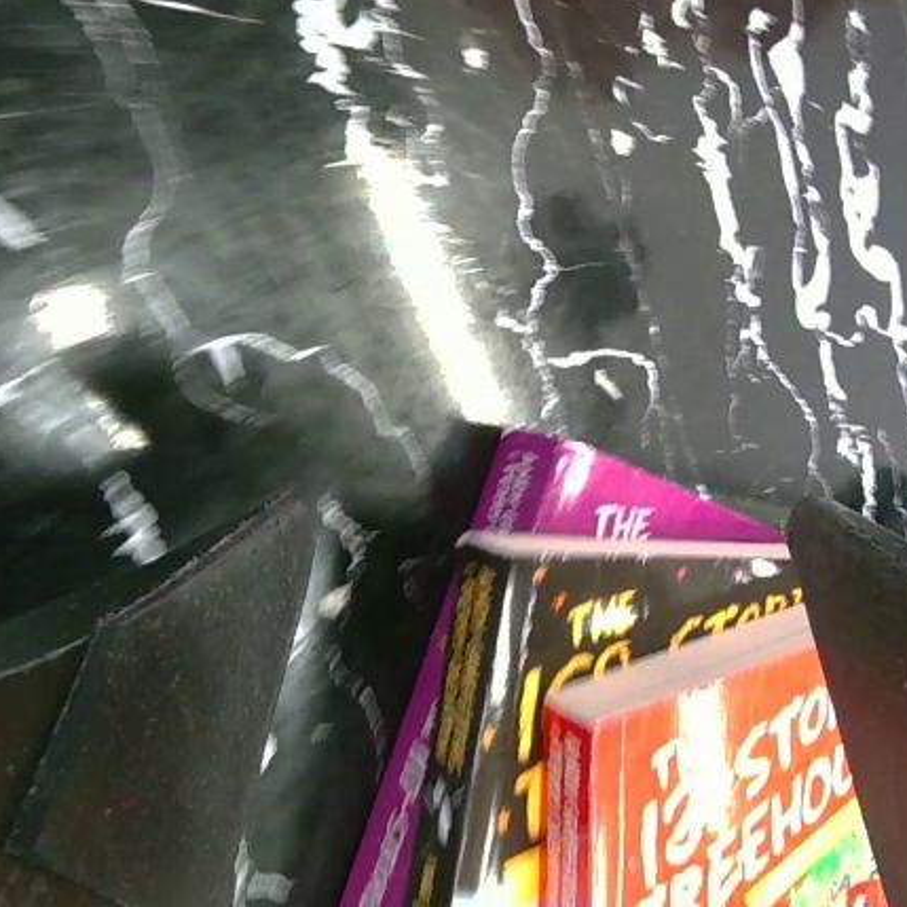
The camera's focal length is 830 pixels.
<question>Which way do you tap the black-covered book seen at [552, 609], right or left in this view, to close the gap between it and the red book seen at [698, 774]?</question>
<answer>Right.</answer>
<question>If every pixel's y is replaced by the image height minus y, which side of the red book seen at [698, 774] does the black-covered book seen at [552, 609] land on, right or left?</question>
<answer>Left.</answer>
<question>Reading the photo as a north-up map, which of the black-covered book seen at [552, 609] or the red book seen at [698, 774] would you reach first when walking in from its northern edge?</question>
<answer>The black-covered book.</answer>
